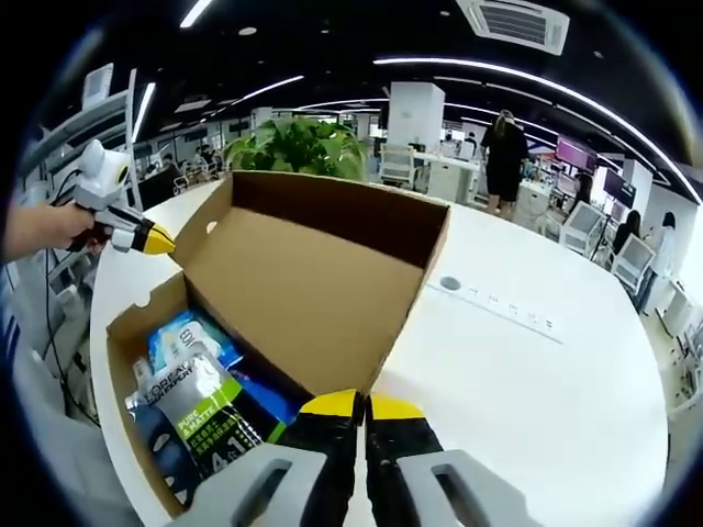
Are the camera and the spot at pixel [181, 181] separated by more than 2 m? Answer yes or no.
Yes
Figure out the depth difference between the spot at pixel [183, 147] and the closer spot at pixel [214, 293]
Round it. Tell me briefly.
3.9 m.
For the log: distance between the spot at pixel [181, 181] and the spot at pixel [309, 109]? Round it. Answer in a sentence.
They're about 4.1 m apart.
How far off is the spot at pixel [309, 109] from whoever took this picture? Round it. Tell me briefly.
Depth: 5.3 m.
Which is closer: the spot at pixel [484, 239], the spot at pixel [449, 154]? Tell me briefly.
Closer: the spot at pixel [484, 239]
What's the distance to the spot at pixel [424, 335] from the camera position? Round it. Tell me briefly.
Looks like 0.3 m.
What is the direct line distance between the spot at pixel [424, 335] and the spot at pixel [183, 147]? Round it. Answer in a sentence.
It comes to 7.2 m.
Can you measure the spot at pixel [214, 293] to the spot at pixel [449, 154]? Round it. Tell me briefly.
Straight line: 5.6 m.
